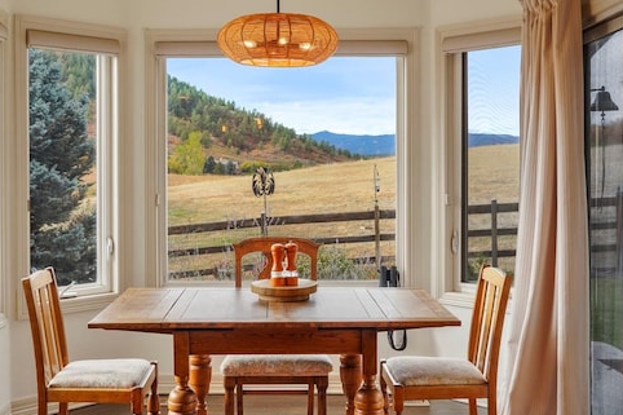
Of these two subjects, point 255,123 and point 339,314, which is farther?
point 255,123

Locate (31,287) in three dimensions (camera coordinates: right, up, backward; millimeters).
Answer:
(-1086, -311, -2762)

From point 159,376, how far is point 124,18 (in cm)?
215

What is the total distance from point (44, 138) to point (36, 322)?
5.02 ft

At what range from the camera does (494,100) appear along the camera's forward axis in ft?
13.6

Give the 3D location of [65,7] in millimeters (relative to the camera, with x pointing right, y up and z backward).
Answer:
(-1379, 1123, -3983)

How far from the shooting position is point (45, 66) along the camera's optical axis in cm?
398

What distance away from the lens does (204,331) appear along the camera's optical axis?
2779 mm

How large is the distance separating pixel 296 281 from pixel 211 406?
1304 millimetres

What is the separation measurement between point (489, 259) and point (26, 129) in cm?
268

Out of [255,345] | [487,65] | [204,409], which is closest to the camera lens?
[255,345]

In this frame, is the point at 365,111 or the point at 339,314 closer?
the point at 339,314

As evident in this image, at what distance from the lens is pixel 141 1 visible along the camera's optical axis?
427 cm

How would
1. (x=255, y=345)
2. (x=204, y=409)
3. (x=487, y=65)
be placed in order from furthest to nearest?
(x=487, y=65) > (x=204, y=409) > (x=255, y=345)

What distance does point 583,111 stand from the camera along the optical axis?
3.41m

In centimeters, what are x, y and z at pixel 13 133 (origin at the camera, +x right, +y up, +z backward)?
(-159, 39, -378)

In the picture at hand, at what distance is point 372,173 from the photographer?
177 inches

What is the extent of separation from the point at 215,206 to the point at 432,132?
1396 millimetres

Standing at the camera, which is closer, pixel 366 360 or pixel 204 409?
pixel 366 360

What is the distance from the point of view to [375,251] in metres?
4.49

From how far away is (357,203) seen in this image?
450cm

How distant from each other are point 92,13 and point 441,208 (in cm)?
232

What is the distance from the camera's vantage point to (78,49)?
4.02m
